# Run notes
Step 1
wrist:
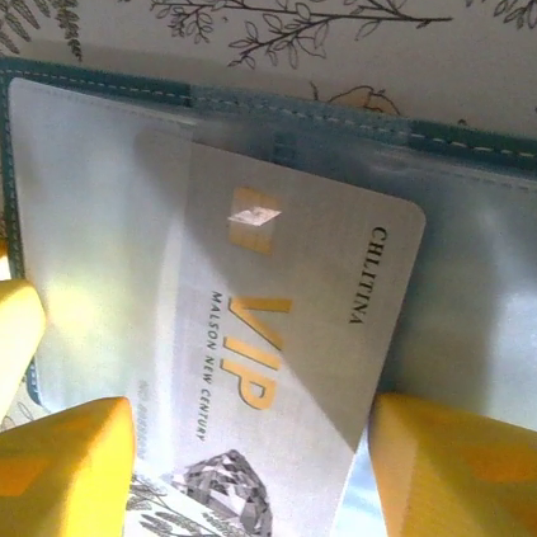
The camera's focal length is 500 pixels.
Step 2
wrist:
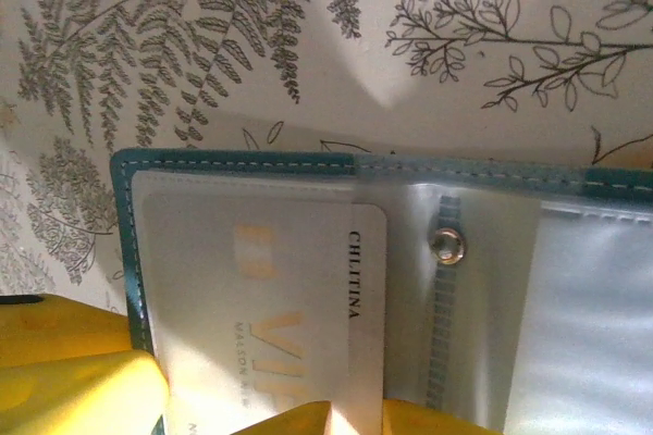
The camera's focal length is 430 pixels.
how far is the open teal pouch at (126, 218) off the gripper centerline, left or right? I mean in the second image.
Left: 5.3 cm
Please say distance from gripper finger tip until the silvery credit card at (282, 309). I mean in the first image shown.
2.2 cm
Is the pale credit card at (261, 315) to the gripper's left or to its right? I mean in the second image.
Left
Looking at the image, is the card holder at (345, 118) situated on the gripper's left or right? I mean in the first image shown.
Right
